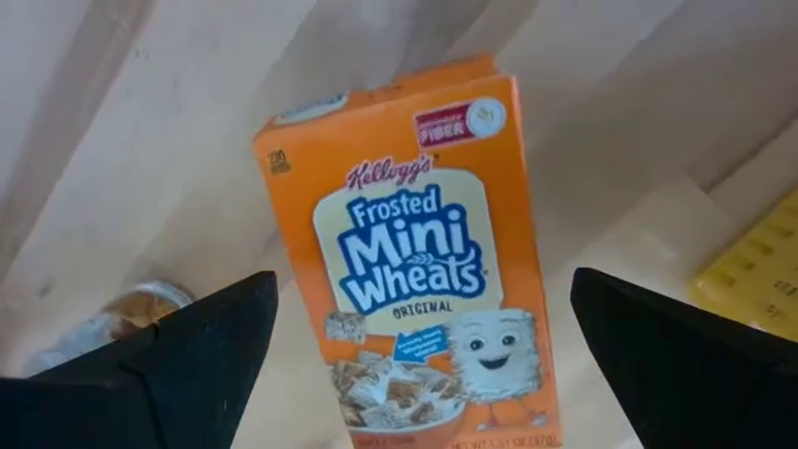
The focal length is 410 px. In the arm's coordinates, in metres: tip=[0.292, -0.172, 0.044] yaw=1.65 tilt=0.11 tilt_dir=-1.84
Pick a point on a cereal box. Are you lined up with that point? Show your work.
Cereal box: pixel (418, 250)
Spot straight below the gripper: (435, 273)
Gap right in the image ≈ -0.004 m
Gap up in the image ≈ 0.007 m
Image right, in the arm's axes = (cos(yaw), sin(yaw)) = (cos(1.65), sin(1.65)) = (-0.079, 0.997)
Image up, in the arm's axes = (-sin(yaw), cos(yaw)) = (-0.997, -0.079)
Move = gap right * image right + gap up * image up = -0.004 * (-0.079, 0.997) + 0.007 * (-0.997, -0.079) = (-0.007, -0.005) m
Target = tip + move = (0.292, -0.172) + (-0.007, -0.005) = (0.285, -0.177) m
Length of the move = sqrt((-0.007)^2 + (-0.005)^2) = 0.009 m
Lined up (within 0.02 m)? 0.009 < 0.02, so yes
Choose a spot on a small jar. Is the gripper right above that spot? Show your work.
Small jar: pixel (119, 317)
Spot straight below the gripper: (435, 273)
Gap right in the image ≈ -0.124 m
Gap up in the image ≈ -0.035 m
Image right, in the arm's axes = (cos(yaw), sin(yaw)) = (cos(1.65), sin(1.65)) = (-0.079, 0.997)
Image up, in the arm's axes = (-sin(yaw), cos(yaw)) = (-0.997, -0.079)
Move = gap right * image right + gap up * image up = -0.124 * (-0.079, 0.997) + (-0.035) * (-0.997, -0.079) = (0.045, -0.121) m
Target = tip + move = (0.292, -0.172) + (0.045, -0.121) = (0.337, -0.293) m
Length of the move = sqrt(0.045^2 + (-0.121)^2) = 0.129 m
Lined up (within 0.02 m)? 0.129 >= 0.02, so no
